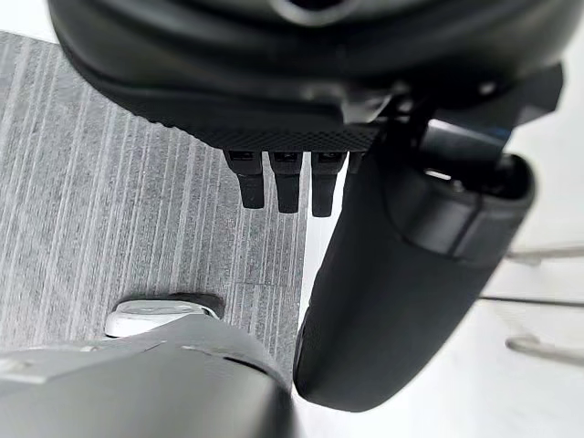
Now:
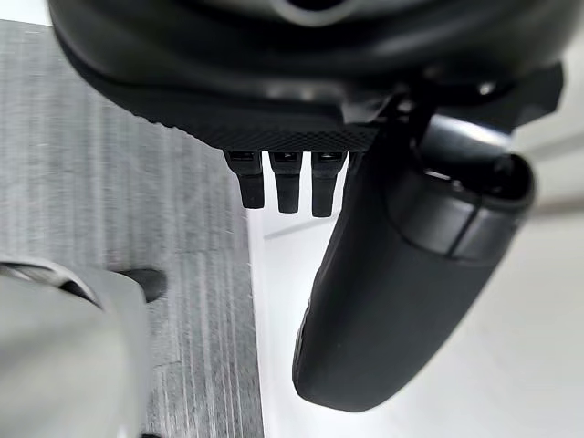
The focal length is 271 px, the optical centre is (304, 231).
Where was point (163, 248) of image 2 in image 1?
[227, 277]
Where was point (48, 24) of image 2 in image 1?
hidden
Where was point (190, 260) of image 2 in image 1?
[247, 291]
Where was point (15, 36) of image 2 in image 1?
hidden
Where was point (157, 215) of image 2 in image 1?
[227, 246]
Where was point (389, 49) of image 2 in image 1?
on the gripper
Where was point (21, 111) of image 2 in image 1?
[133, 141]
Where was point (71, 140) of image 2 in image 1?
[170, 171]
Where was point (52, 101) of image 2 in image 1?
[160, 136]
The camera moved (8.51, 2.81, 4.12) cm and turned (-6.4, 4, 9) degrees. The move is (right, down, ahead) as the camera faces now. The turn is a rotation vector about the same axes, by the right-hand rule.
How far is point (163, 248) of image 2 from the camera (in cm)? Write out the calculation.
Match in image 1: (227, 277)
Lens distortion: small
Without the rotation = (227, 277) rotated by (6.4, -4, -9) degrees = (213, 260)
Shift in x = 213 − 163 = 50 px
Pixels from centre = 213 − 304 = -91 px
Depth = (focal length × move right − pixels from centre × move ahead) / shift = (271 × 8.51 − (-91) × 4.12) / 50 = (2306.21 − (-374.92)) / 50 = 2681.13 / 50 = 53.6 cm
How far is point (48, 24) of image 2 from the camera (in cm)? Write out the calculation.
Match in image 1: hidden, so can't triangulate
Depth by eye ≈ 48.9 cm
